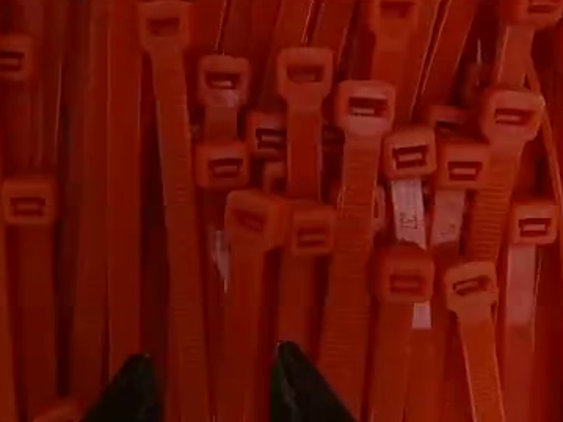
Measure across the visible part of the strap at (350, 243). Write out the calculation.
True size ~ 4.8 cm
Endpoints: (335, 394), (367, 81)
Apparent size = sqrt((367 - 335)**2 + (394 - 81)**2) = 315 px
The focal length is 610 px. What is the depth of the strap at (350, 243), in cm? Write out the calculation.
Depth = focal length * true size / apparent size = 610 * 4.8 / 315 = 9.3 cm
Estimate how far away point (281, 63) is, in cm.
10.1
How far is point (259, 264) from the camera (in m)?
0.102
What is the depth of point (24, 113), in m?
0.107
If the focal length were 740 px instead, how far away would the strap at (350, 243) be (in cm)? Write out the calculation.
Depth = focal length * true size / apparent size = 740 * 4.8 / 315 = 11.3 cm
